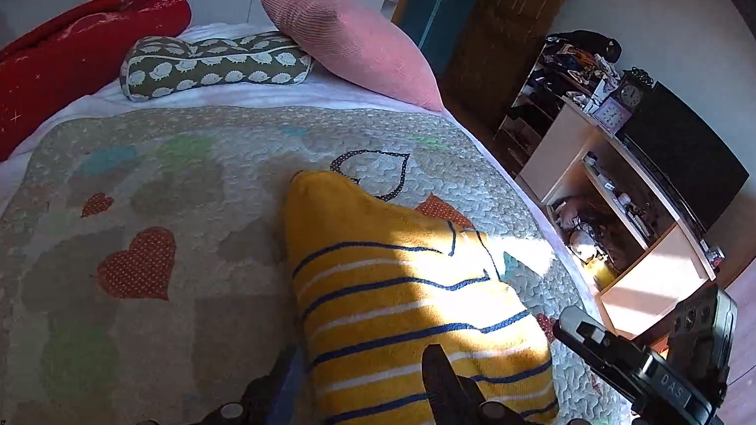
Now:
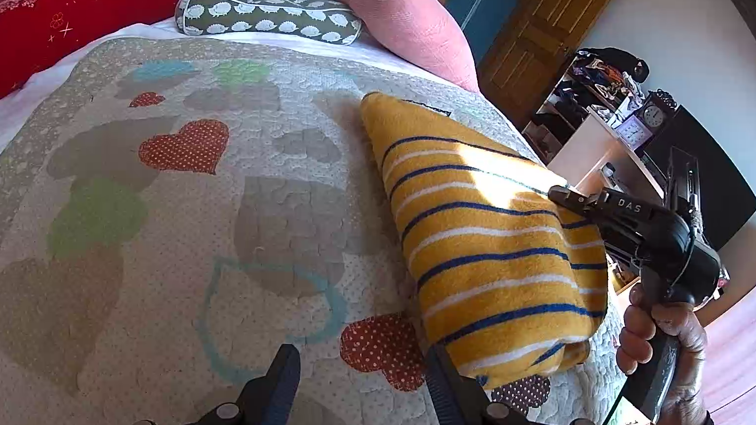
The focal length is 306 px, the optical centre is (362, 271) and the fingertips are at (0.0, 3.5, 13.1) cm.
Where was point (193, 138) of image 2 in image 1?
[143, 254]
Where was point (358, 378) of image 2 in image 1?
out of view
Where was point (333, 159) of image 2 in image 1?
[277, 258]
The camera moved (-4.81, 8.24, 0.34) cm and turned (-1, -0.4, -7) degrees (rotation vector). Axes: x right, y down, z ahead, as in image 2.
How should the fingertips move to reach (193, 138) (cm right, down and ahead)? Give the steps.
In image 1: (143, 254)
Lens distortion: too large to triangulate
Depth by eye: about 24.4 cm
Right of the camera: about -16.5 cm
Down from the camera: about -12.9 cm
Offset = (right, down, depth) - fingertips = (-16.5, -12.9, 24.4) - (0.0, 3.5, 13.1) = (-16.5, -16.4, 11.3) cm
Between the fingers? no
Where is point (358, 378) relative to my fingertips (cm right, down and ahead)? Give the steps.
In image 1: out of view, so can't triangulate
Depth by eye: about 17.2 cm
Right of the camera: about -0.3 cm
Down from the camera: about 6.3 cm
Offset = (right, down, depth) - fingertips = (-0.3, 6.3, 17.2) - (0.0, 3.5, 13.1) = (-0.3, 2.8, 4.1) cm
Between the fingers? no
